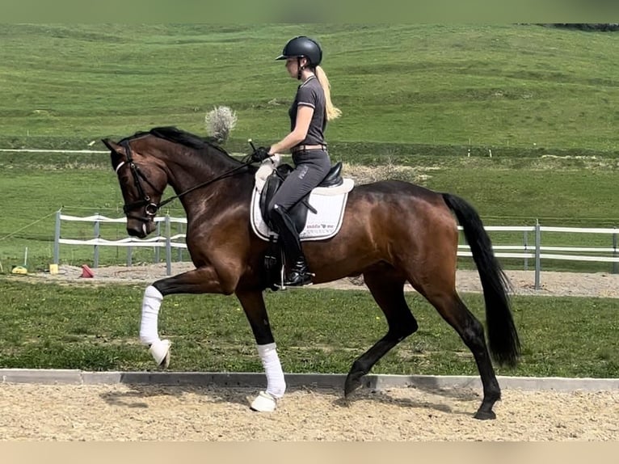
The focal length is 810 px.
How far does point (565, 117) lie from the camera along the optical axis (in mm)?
73875

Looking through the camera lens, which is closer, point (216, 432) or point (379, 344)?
point (216, 432)

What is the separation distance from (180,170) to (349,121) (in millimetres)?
66936

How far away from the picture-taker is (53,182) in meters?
44.4

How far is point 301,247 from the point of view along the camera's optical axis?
6.75 meters

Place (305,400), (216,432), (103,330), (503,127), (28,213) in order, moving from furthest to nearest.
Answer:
(503,127) → (28,213) → (103,330) → (305,400) → (216,432)

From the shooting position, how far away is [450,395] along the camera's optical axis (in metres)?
7.55

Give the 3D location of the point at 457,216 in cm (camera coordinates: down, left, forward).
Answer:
(-14, -129, 702)

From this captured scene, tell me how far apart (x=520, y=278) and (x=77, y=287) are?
10.6 metres

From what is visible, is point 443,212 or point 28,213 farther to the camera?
point 28,213

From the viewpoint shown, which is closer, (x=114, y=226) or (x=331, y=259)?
(x=331, y=259)

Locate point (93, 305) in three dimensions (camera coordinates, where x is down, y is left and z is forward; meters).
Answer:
(1.23, 3.60, 13.47)

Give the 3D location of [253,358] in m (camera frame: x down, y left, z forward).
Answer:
(1.45, 0.64, 9.29)

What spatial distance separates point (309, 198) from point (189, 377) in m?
2.23

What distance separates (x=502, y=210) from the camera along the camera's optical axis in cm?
3909

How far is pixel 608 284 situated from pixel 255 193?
47.7 feet

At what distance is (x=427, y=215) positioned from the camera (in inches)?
270

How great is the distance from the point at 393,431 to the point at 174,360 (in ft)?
11.2

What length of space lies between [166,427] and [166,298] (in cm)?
912

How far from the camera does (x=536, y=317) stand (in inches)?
530

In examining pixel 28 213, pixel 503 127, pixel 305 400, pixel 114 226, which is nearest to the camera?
pixel 305 400

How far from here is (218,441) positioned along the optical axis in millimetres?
5734

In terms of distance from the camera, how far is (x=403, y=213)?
6828 mm
